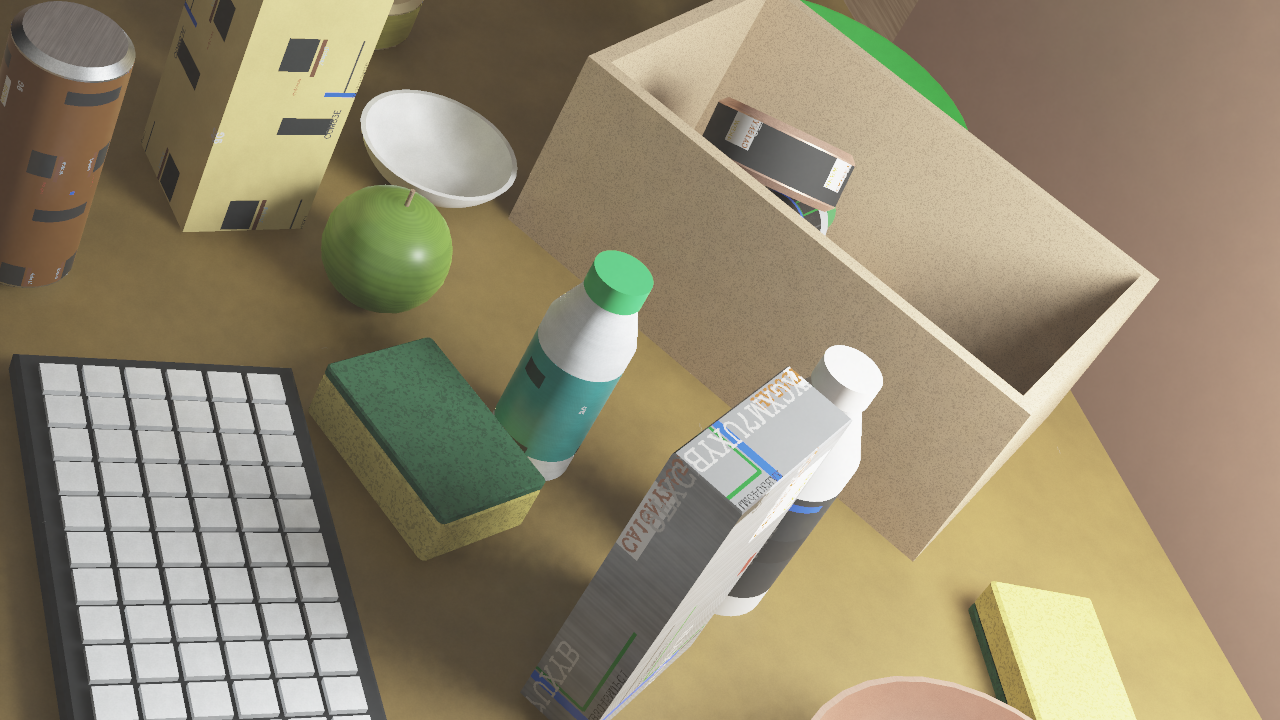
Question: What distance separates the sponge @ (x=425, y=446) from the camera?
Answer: roughly 86.5 centimeters

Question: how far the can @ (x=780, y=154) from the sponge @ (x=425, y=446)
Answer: roughly 27.2 centimeters

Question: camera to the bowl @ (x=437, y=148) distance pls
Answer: roughly 108.1 centimeters

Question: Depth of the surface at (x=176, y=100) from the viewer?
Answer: roughly 94.2 centimeters

